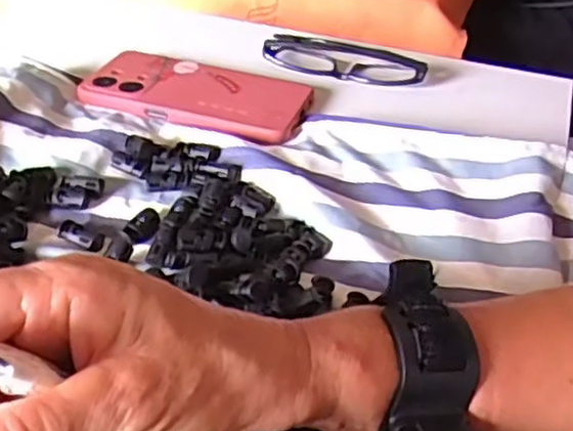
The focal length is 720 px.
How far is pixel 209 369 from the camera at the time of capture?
22.8cm

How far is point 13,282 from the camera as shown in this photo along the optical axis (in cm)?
21.6

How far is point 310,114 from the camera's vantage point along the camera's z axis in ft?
1.776

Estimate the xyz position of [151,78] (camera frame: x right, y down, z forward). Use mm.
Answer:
(-105, -107, 559)

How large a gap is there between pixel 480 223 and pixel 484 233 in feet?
0.037

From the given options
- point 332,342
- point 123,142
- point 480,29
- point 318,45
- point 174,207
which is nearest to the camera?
point 332,342

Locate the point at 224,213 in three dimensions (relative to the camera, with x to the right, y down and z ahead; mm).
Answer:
(-37, -1, 437)

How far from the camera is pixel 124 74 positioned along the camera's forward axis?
1.838 feet

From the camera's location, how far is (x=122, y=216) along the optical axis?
45.0 centimetres

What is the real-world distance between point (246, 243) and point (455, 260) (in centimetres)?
12.1

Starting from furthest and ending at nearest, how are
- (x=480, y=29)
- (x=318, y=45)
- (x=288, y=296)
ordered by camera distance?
1. (x=480, y=29)
2. (x=318, y=45)
3. (x=288, y=296)

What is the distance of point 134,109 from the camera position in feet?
1.749

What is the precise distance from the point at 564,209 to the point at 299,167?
0.558ft

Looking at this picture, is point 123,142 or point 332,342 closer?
point 332,342

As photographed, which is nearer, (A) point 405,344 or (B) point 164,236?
(A) point 405,344

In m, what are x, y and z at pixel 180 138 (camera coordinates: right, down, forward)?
(-0.074, -0.054, 0.502)

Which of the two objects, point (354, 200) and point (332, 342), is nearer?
point (332, 342)

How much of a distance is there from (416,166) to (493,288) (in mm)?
109

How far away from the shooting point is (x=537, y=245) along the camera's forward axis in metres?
0.410

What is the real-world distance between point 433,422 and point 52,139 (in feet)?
1.074

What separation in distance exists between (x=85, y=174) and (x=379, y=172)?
19.3 cm

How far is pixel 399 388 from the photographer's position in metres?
0.269

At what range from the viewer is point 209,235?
0.410m
